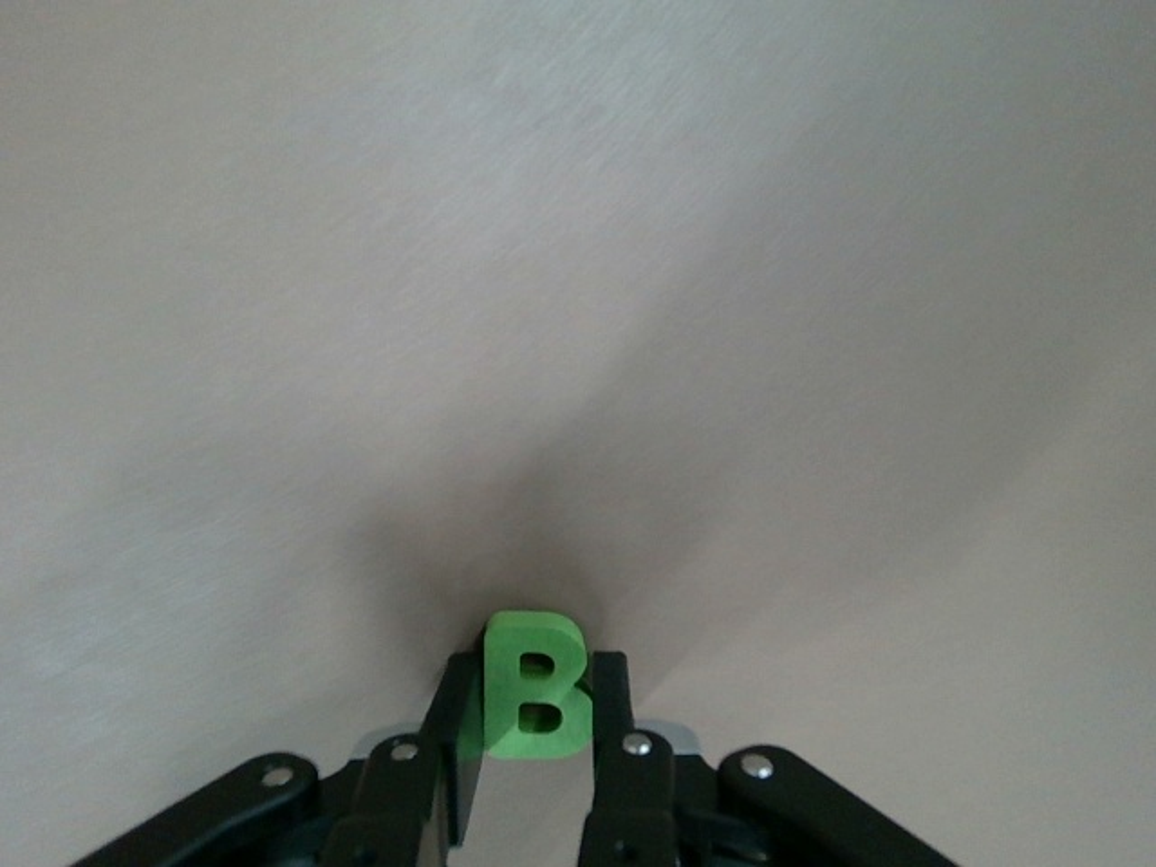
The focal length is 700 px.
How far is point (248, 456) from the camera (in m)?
0.15
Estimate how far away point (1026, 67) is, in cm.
16.0
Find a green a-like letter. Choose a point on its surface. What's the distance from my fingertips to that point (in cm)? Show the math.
Where the fingertips would meet: pixel (535, 691), depth ≈ 16.4 cm
Green a-like letter: pixel (539, 714), depth ≈ 15.6 cm
Forward = object depth − fingertip depth = 15.6 − 16.4 = -0.8 cm
Right of the fingertips ≈ 0.1 cm
Down from the fingertips ≈ 0.3 cm
Distance = √(forward² + right² + down²) = √((-0.8)² + 0.1² + 0.3²) = 0.9 cm
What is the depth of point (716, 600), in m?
0.17
